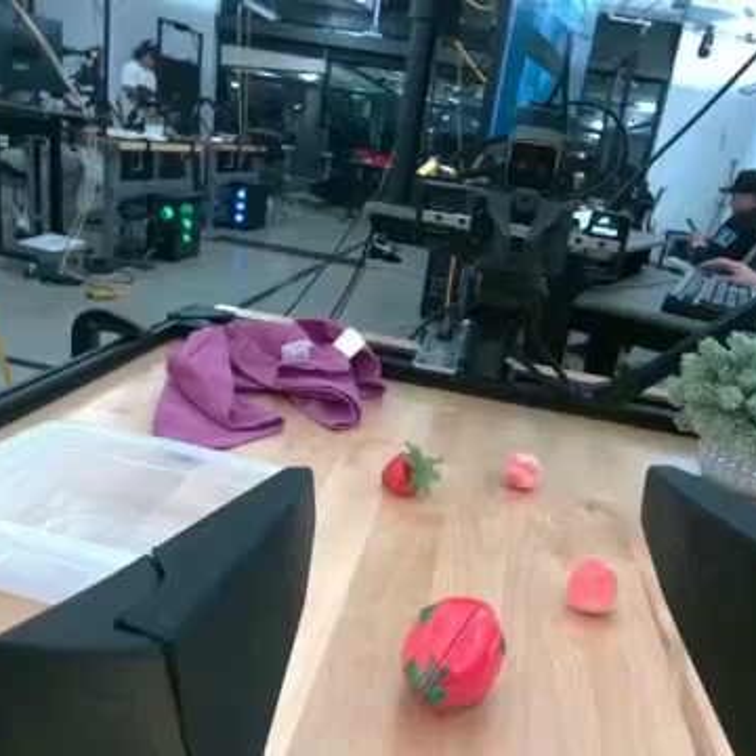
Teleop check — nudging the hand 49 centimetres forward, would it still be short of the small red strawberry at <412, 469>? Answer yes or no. No
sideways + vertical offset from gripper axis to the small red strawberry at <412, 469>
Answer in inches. left: 0.7, down: 7.1
